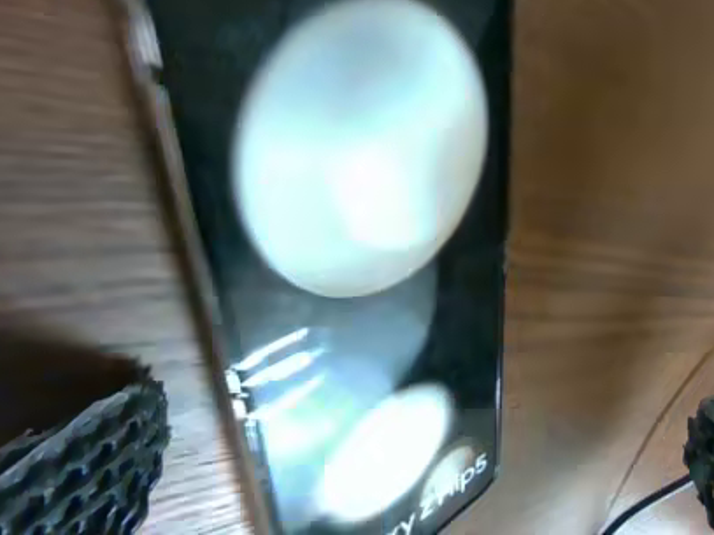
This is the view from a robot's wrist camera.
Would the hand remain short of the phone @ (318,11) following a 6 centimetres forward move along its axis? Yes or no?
no
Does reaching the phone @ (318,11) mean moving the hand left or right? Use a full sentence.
Relative to the gripper, the phone @ (318,11) is on the left.
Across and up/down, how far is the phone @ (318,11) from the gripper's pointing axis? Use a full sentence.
The sideways and vertical offset from the gripper's axis to the phone @ (318,11) is 1.8 centimetres left and 6.2 centimetres up.
